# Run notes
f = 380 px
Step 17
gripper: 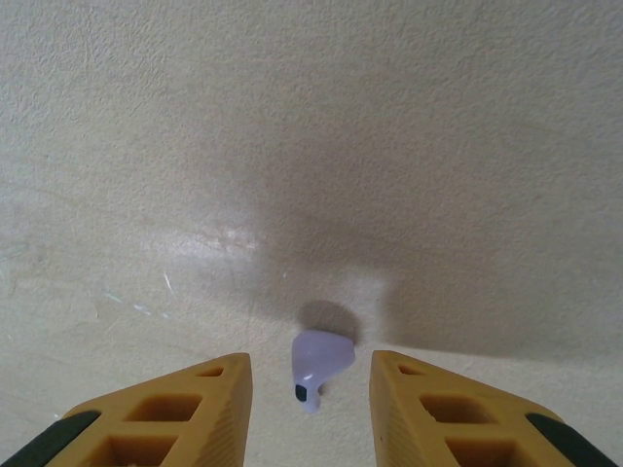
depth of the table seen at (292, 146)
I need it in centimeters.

8.2

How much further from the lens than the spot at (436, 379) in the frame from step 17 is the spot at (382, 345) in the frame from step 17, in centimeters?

2.6

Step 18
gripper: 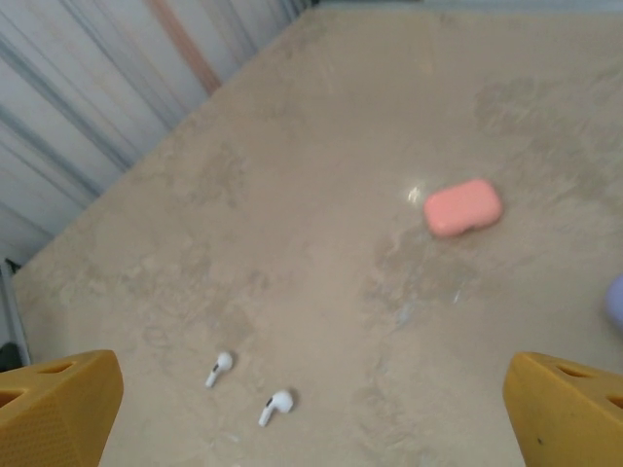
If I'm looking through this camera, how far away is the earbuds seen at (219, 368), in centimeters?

33.5

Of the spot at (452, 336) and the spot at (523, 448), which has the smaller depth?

spot at (523, 448)

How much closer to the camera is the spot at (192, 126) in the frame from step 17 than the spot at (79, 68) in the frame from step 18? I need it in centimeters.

52.0

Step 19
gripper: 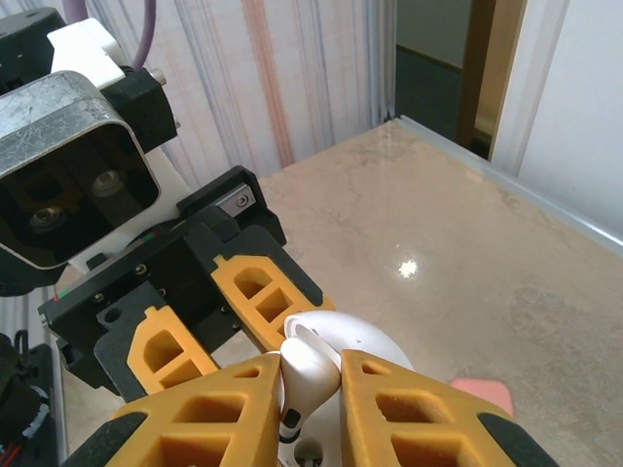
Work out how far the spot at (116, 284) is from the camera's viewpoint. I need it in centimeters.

13.5

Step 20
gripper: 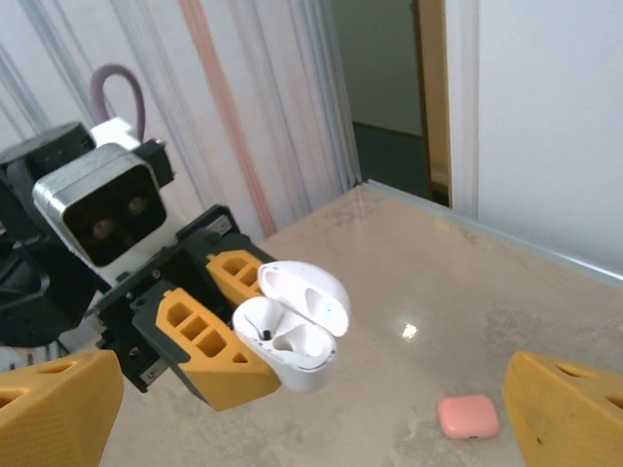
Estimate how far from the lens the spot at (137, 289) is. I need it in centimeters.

19.6

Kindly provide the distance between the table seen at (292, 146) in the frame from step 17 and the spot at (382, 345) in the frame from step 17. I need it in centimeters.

5.7

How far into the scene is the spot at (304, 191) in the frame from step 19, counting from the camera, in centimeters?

70.2

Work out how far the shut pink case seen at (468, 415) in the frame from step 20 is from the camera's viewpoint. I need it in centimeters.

41.3

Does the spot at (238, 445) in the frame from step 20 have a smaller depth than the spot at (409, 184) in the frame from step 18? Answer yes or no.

no

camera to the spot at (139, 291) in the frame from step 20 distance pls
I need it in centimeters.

19.6

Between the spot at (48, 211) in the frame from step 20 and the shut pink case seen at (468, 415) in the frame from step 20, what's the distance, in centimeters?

43.5

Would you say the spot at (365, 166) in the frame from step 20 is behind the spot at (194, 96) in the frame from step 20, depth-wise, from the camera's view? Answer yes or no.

yes

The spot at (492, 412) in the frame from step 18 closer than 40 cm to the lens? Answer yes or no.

yes

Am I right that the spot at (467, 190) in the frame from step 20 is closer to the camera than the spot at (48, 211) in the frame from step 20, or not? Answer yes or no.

no

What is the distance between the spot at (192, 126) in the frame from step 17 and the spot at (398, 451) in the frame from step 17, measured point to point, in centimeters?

7.8

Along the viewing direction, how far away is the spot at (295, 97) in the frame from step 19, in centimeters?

76.2

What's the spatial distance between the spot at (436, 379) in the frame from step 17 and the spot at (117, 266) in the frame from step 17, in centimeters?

9.0

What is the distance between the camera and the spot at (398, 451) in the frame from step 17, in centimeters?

6.9

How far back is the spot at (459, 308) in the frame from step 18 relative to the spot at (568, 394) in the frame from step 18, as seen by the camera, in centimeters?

21.7

